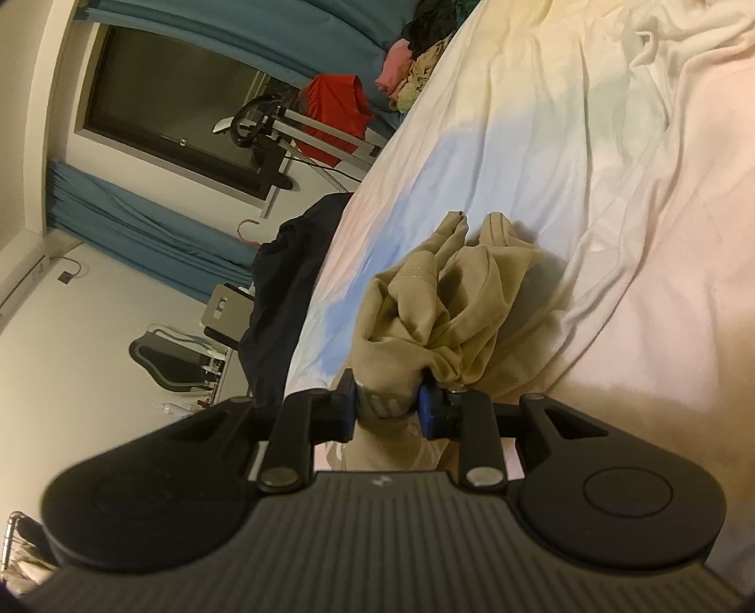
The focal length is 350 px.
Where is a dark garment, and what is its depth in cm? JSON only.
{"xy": [287, 264], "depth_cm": 66.9}
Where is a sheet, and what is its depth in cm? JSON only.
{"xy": [601, 122], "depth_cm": 19.1}
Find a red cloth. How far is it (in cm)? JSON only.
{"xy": [336, 101], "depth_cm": 113.0}
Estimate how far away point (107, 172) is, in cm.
154.2
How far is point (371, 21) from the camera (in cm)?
115.4
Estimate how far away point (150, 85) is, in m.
1.381
